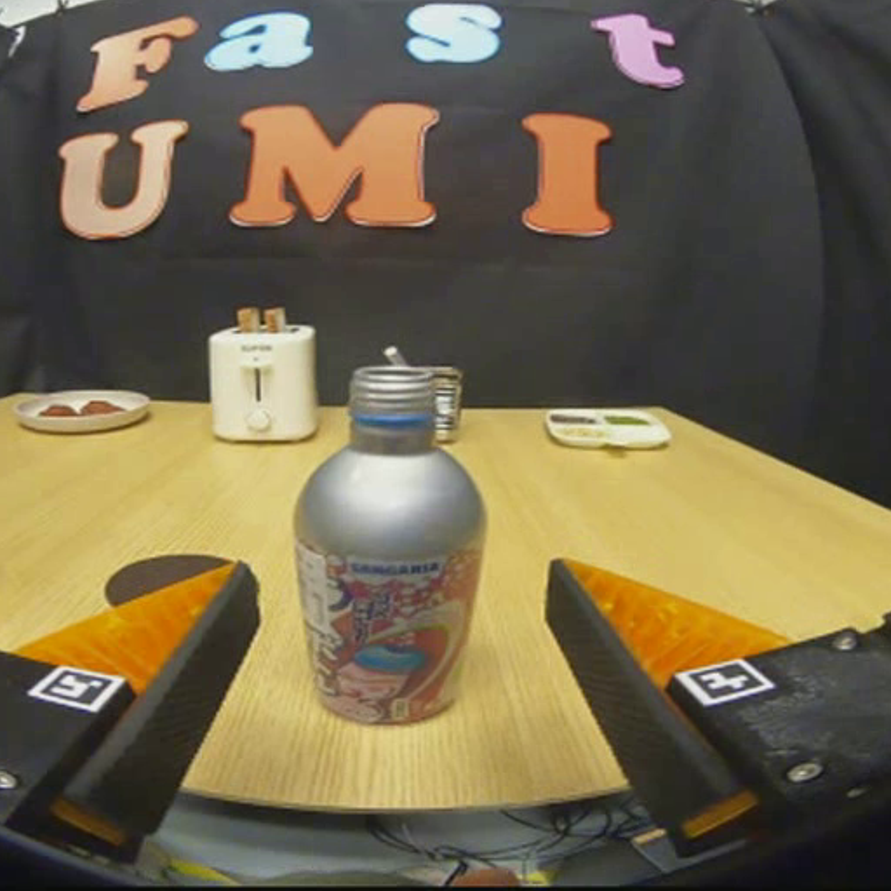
Prompt: Am I right that the bottle is wider than 50 mm? Reply YES or NO.
Response: YES

Prompt: Quick one: depth of the bottle in millimeters? Leave out the unit.
Response: 177

Prompt: Between the bottle at (390, 549) and the toaster at (261, 383), how far is it in millimeters? Leave out the unit.
Response: 570

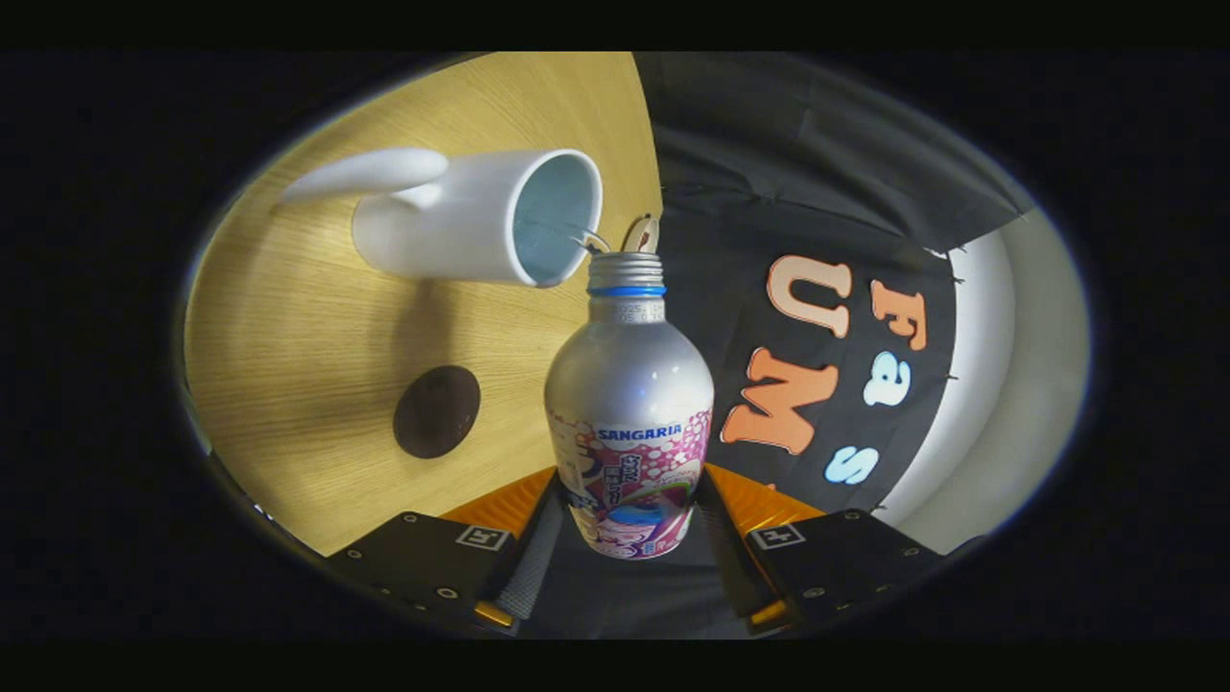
Prompt: Am I right that the silver aluminium bottle is wider than 90 mm? Reply YES or NO.
Response: NO

Prompt: Quick one: depth of the silver aluminium bottle in millimeters? Leave out the unit.
Response: 98

